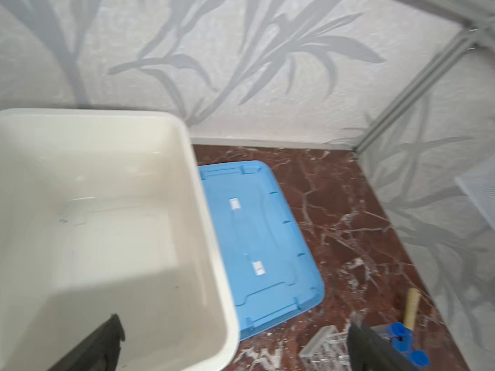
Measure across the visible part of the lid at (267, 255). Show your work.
Real span ≈ 34.2 cm
Edges: (244, 161), (284, 320)
Span in pixels = sqrt((284 - 244)^2 + (320 - 161)^2) = 164 px
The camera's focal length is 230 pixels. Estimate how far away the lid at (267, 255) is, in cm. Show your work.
Distance = focal length * real span / span in pixels = 230 * 34.2 / 164 = 48.0 cm
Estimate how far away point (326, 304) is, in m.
0.481
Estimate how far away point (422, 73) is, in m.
0.610
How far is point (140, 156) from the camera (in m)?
0.379
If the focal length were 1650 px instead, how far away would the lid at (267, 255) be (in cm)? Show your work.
Distance = focal length * real span / span in pixels = 1650 * 34.2 / 164 = 344.1 cm
